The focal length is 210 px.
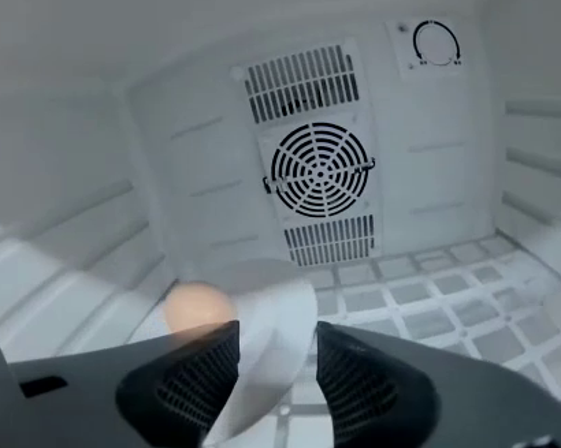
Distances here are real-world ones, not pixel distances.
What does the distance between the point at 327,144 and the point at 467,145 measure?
0.430 feet

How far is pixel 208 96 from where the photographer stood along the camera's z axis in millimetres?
154

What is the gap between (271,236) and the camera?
205mm

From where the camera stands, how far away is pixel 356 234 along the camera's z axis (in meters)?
0.194

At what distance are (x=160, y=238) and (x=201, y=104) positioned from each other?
141mm

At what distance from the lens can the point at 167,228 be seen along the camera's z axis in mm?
206

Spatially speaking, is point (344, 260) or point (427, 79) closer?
point (427, 79)

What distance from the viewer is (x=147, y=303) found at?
0.565ft

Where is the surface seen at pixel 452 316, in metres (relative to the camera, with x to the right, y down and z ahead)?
(0.111, 0.060, 0.105)

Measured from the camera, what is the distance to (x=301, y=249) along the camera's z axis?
209mm

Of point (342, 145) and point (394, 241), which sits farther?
point (394, 241)

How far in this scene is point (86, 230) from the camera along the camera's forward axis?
12.5cm

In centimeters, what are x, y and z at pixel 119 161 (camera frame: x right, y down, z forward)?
(-15.1, -5.8, 16.1)

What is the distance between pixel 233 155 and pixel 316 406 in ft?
0.615

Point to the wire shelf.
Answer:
(445, 312)

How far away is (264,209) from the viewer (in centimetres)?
19.3

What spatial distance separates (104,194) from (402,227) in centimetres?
27.4

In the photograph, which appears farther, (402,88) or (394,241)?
(394,241)
